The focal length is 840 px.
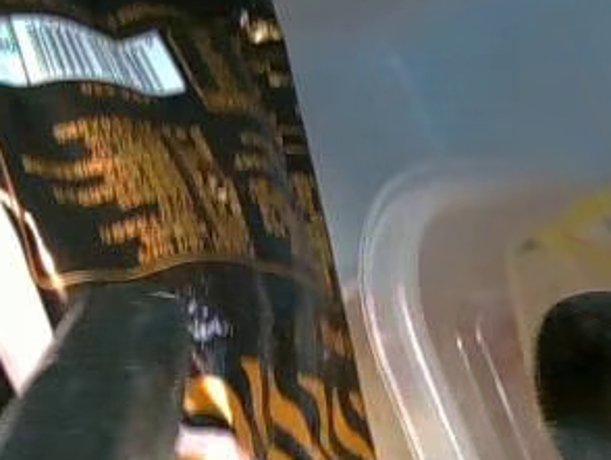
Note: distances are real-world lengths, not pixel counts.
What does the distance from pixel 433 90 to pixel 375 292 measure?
142 mm

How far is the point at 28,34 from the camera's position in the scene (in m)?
0.14

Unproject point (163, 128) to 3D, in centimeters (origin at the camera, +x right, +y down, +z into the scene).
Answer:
(-2.4, -1.7, 14.4)

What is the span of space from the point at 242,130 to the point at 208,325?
1.86 inches

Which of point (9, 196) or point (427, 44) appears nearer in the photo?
point (9, 196)

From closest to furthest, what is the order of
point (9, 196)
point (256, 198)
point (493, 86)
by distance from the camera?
point (9, 196) → point (256, 198) → point (493, 86)

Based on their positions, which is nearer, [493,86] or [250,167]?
[250,167]

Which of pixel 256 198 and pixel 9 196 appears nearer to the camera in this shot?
pixel 9 196

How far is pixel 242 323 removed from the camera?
5.06 inches

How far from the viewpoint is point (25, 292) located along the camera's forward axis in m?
0.11

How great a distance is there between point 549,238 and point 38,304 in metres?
0.11

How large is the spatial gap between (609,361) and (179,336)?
0.04 m

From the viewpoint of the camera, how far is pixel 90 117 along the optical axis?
5.37 inches

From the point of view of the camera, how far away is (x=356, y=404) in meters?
0.14

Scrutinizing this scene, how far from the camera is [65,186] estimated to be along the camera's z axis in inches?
4.92

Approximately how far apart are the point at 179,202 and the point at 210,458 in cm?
4.2

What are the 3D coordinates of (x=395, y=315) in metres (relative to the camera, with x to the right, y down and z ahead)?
(0.017, 0.016, 0.155)

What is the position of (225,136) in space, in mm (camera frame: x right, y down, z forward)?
(-14, -17, 152)

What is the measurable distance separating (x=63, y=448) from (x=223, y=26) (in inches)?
5.07

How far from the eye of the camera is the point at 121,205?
127 mm

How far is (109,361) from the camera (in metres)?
0.08

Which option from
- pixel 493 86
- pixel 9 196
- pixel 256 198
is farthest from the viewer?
pixel 493 86

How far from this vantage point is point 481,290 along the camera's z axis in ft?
0.55
